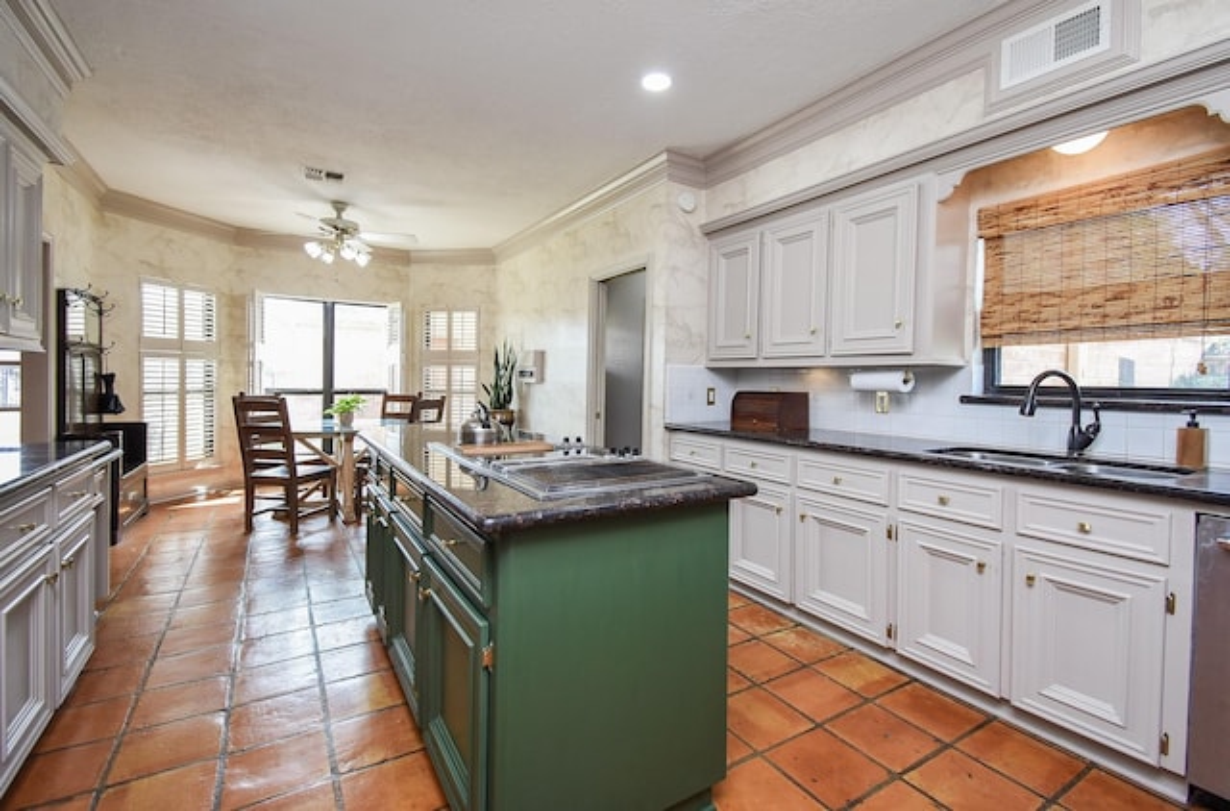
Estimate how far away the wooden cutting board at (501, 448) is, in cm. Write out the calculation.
Endpoints: (460, 452), (554, 446)
Physical span ≈ 35.5 cm
Apparent span = √((554 − 460)² + (452 − 446)²) = 94 px
Focal length ≈ 580 px
Depth = focal length × physical span ÷ apparent span = 580 × 35.5 ÷ 94 = 219.0 cm
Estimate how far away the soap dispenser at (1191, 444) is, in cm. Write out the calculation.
Endpoints: (1194, 411), (1192, 470)
Physical span ≈ 20.3 cm
Apparent span = √((1194 − 1192)² + (470 − 411)²) = 59 px
Depth = focal length × physical span ÷ apparent span = 580 × 20.3 ÷ 59 = 199.6 cm
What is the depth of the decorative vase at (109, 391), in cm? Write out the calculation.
Endpoints: (111, 372), (111, 414)
Physical span ≈ 31.5 cm
Apparent span = 414 − 372 = 42 px
Depth = focal length × physical span ÷ apparent span = 580 × 31.5 ÷ 42 = 435.0 cm
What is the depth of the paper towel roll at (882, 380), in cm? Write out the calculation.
Endpoints: (849, 381), (915, 381)
Physical span ≈ 32.4 cm
Apparent span = 915 − 849 = 66 px
Depth = focal length × physical span ÷ apparent span = 580 × 32.4 ÷ 66 = 284.7 cm
